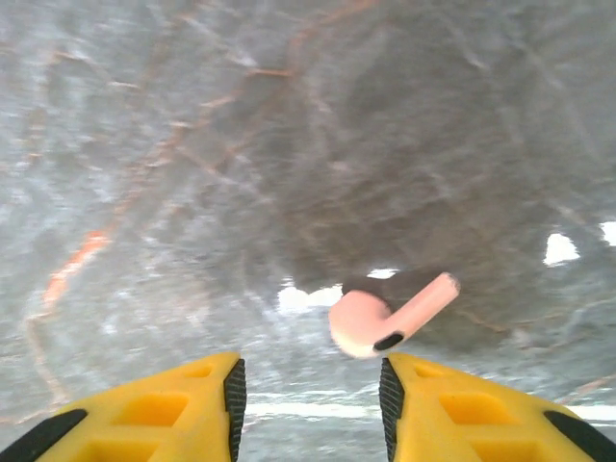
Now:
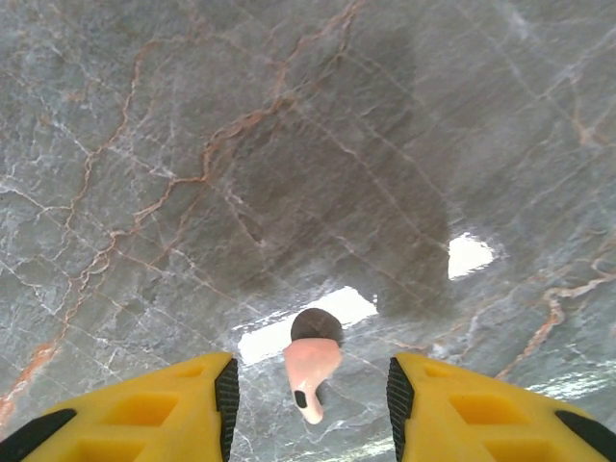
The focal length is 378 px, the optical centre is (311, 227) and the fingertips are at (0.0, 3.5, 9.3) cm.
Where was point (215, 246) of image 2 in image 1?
[283, 159]
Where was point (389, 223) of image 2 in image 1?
[503, 169]
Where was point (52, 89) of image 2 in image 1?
out of view
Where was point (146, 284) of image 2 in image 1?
[201, 188]
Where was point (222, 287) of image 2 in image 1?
[282, 208]
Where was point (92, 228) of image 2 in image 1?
[156, 114]
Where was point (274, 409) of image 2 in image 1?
[312, 353]
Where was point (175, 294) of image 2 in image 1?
[230, 205]
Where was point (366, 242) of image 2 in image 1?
[466, 187]
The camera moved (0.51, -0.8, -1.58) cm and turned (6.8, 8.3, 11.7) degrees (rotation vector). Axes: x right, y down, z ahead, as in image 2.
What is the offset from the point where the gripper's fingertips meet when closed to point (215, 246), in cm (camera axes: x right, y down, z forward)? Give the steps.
Same point in image 1: (283, 159)
Lens distortion: small
Without the rotation = (283, 159) rotated by (-6.8, -8.3, -11.7) degrees = (219, 216)
Disparity in y = 216 − 246 = -30 px
Pixels from centre = 216 − 227 = -11 px
Depth = (focal length × move down − pixels from centre × move ahead) ÷ disparity = (378 × (-0.8) − (-11) × (-1.58)) ÷ (-30) = (-302.4 − 17.38) ÷ (-30) = -319.78 ÷ (-30) = 10.7 cm
Right of the camera = (x − centre x) × depth ÷ focal length = (215 − 311) × 10.7 ÷ 378 = -2.7 cm
Down from the camera = (y − centre y) × depth ÷ focal length = (246 − 227) × 10.7 ÷ 378 = 0.5 cm
Offset = (right, down, depth) − fingertips = (-2.7, 0.5, 10.7) − (0.0, 3.5, 9.3) = (-2.7, -3.0, 1.4) cm
Would closing now pinch that exact spot? no
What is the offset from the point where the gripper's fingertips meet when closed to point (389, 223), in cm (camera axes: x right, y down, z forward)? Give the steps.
Same point in image 1: (503, 169)
Lens distortion: small
Without the rotation = (503, 169) rotated by (-6.8, -8.3, -11.7) degrees = (426, 187)
Disparity in x = 426 − 389 = 37 px
Pixels from centre = 426 − 311 = 115 px
Depth = (focal length × move right − pixels from centre × move ahead) ÷ disparity = (378 × 0.51 − 115 × (-1.58)) ÷ 37 = (192.78 − (-181.7)) ÷ 37 = 374.48 ÷ 37 = 10.1 cm
Right of the camera = (x − centre x) × depth ÷ focal length = (389 − 311) × 10.1 ÷ 378 = 2.1 cm
Down from the camera = (y − centre y) × depth ÷ focal length = (223 − 227) × 10.1 ÷ 378 = -0.1 cm
Offset = (right, down, depth) − fingertips = (2.1, -0.1, 10.1) − (0.0, 3.5, 9.3) = (2.1, -3.6, 0.8) cm
Would closing now pinch that exact spot? no
